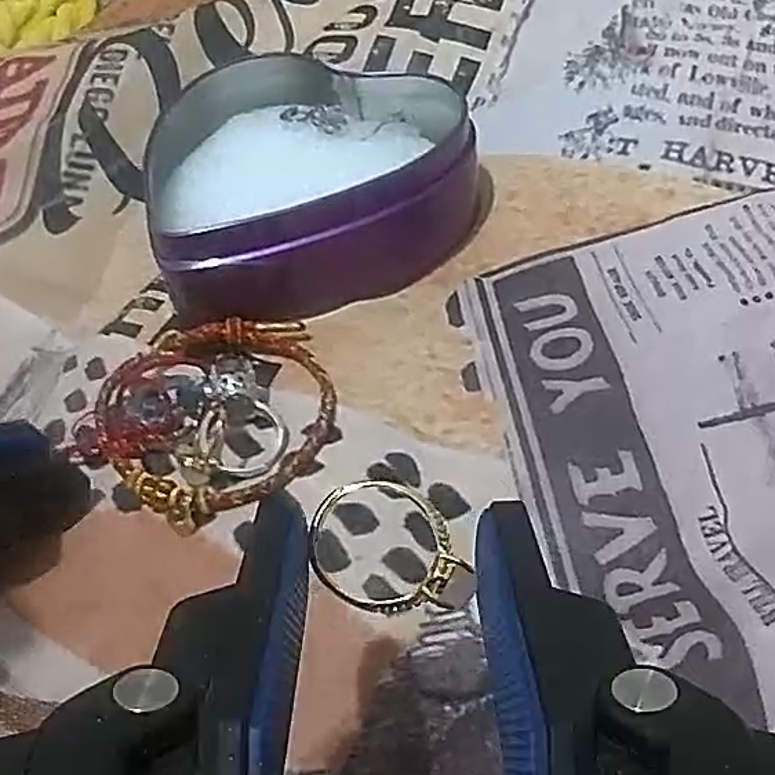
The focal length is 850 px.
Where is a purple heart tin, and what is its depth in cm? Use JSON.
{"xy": [371, 239], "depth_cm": 22.7}
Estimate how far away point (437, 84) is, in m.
0.252
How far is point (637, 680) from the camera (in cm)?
7.9
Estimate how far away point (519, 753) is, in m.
0.076
